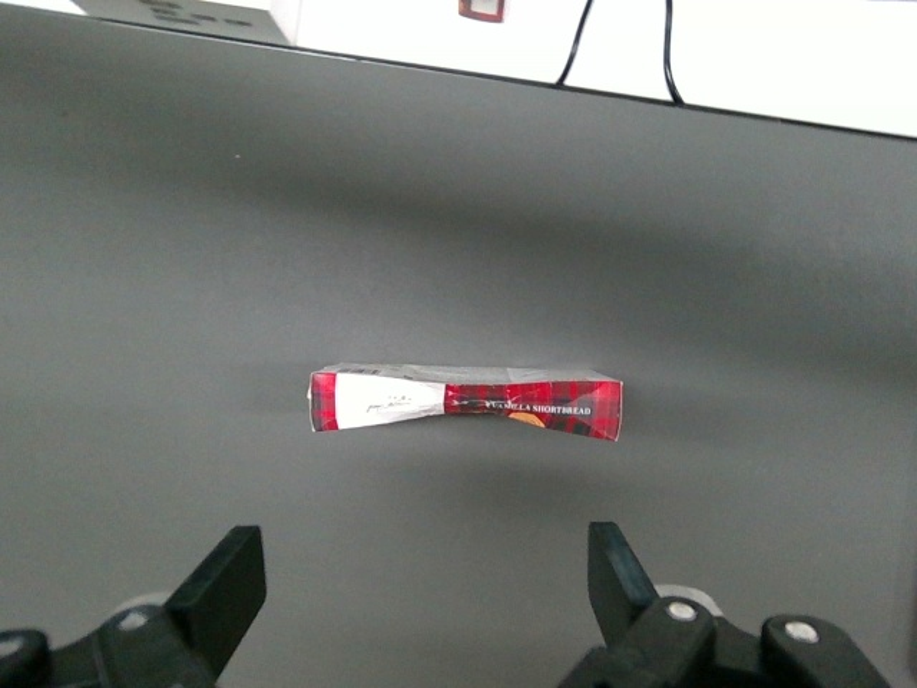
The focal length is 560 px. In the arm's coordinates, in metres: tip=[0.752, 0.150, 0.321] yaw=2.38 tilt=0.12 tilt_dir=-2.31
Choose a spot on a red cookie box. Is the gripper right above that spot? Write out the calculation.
Red cookie box: pixel (467, 404)
Spot straight below the gripper: (444, 415)
Error right in the picture: about 0.016 m
Error up in the picture: about 0.008 m
Picture right, in the arm's axes = (cos(yaw), sin(yaw)) = (cos(2.38), sin(2.38)) = (-0.724, 0.690)
Picture up, in the arm's axes = (-sin(yaw), cos(yaw)) = (-0.690, -0.724)
Move = error right * picture right + error up * picture up = 0.016 * (-0.724, 0.690) + 0.008 * (-0.690, -0.724) = (-0.017, 0.005) m
Target = tip + move = (0.752, 0.150) + (-0.017, 0.005) = (0.735, 0.155) m
Length of the move = sqrt((-0.017)^2 + 0.005^2) = 0.018 m
Lined up (within 0.02 m)? 0.018 < 0.02, so yes
